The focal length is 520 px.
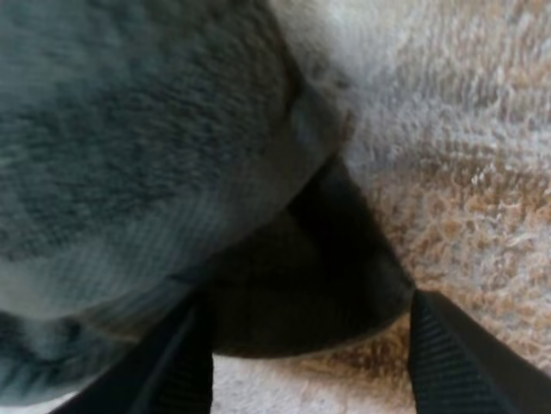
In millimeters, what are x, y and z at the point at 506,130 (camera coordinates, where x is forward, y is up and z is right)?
(130, 21, 55)

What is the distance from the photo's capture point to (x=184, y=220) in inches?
4.81

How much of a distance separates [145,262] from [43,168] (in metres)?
0.030

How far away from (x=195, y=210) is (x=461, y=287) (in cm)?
7.3

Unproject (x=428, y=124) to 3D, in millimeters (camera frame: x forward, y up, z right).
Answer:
(134, 23, 37)

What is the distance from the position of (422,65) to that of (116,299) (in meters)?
0.095

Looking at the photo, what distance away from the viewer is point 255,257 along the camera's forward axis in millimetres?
137

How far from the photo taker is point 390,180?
139mm

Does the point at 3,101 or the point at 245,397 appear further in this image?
the point at 245,397

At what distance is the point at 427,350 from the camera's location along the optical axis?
0.372ft

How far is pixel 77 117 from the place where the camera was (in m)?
0.110

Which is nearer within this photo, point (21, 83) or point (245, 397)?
point (21, 83)

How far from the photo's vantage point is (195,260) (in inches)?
5.08

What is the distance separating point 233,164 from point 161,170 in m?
0.016

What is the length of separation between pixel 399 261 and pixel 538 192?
0.039m

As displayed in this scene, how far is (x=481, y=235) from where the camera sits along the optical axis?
136 mm

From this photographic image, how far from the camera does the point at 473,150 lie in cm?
13.3

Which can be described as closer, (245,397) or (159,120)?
(159,120)

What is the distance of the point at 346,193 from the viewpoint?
142mm

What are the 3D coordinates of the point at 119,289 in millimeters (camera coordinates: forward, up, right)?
(125, -18, -38)

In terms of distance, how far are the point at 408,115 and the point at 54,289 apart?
0.314 feet
